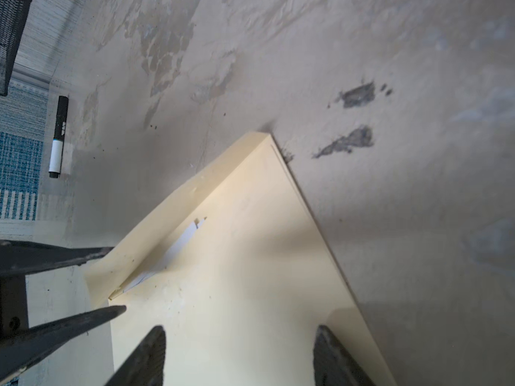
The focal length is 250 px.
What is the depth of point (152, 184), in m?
0.215
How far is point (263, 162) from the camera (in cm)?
13.2
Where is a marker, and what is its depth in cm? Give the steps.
Pixel: (59, 130)
Edges: (53, 178), (63, 95)
Size in the image = √((63 - 53)² + (178 - 95)²) = 84 px
True size ≈ 14.9 cm
Depth = focal length · true size / size in the image = 250 · 14.9 / 84 = 44.3 cm
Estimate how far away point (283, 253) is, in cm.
11.7
